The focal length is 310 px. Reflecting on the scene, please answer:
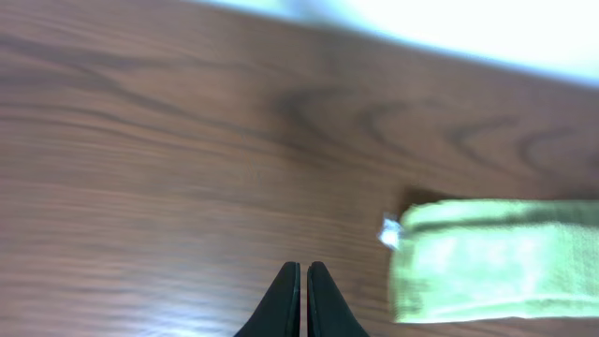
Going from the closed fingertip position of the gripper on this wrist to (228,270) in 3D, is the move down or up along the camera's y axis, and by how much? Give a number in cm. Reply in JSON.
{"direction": "down", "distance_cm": 6.3}

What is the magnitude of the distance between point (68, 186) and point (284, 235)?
206 millimetres

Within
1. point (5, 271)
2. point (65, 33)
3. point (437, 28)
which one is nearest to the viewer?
point (5, 271)

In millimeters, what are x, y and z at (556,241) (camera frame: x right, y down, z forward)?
(300, 86, 355)

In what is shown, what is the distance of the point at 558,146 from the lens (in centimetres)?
37.8

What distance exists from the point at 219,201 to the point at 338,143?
0.452ft

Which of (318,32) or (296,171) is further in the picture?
(318,32)

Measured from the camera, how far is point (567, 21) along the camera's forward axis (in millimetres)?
321

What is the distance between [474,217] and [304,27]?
289 millimetres

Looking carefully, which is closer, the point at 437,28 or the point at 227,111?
the point at 227,111

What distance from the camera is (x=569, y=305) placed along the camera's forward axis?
34.4cm

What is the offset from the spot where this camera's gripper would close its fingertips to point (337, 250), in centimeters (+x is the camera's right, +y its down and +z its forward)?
(3.7, 4.9, 21.5)

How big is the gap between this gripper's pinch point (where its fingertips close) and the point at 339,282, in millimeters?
229

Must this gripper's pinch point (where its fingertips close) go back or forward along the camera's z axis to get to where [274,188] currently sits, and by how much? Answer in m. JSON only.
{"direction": "forward", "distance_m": 0.215}

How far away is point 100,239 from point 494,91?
465 millimetres

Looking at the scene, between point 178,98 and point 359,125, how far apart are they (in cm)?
19.4

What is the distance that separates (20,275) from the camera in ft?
0.856

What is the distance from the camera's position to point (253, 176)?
30.9cm

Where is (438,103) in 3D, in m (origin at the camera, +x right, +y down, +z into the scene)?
(0.162, -0.078, 0.359)

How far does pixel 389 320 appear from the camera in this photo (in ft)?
1.010

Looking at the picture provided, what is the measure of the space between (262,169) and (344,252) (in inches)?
4.70

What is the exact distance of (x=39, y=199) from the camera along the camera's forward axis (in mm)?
273

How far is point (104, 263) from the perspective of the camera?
273 mm

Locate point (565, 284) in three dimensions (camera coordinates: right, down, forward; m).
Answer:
(0.305, 0.133, 0.347)

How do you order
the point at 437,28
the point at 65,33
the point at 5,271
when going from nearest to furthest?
the point at 5,271 → the point at 65,33 → the point at 437,28

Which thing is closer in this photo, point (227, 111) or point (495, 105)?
point (227, 111)

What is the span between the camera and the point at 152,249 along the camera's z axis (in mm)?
282
